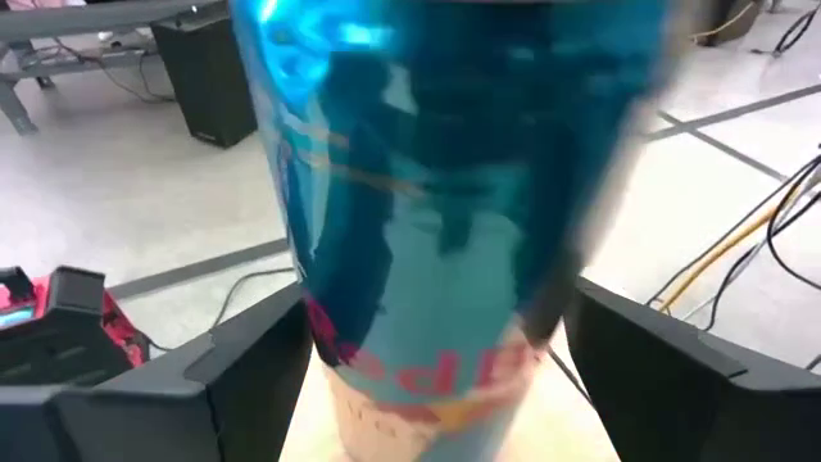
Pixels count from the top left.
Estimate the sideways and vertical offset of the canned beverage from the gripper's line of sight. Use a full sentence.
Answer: The planar move that aligns the end effector with the canned beverage is 0.6 centimetres to the left and 5.2 centimetres up.
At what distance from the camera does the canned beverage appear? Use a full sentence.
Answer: Along the camera's viewing axis, the canned beverage is 5.2 centimetres out.
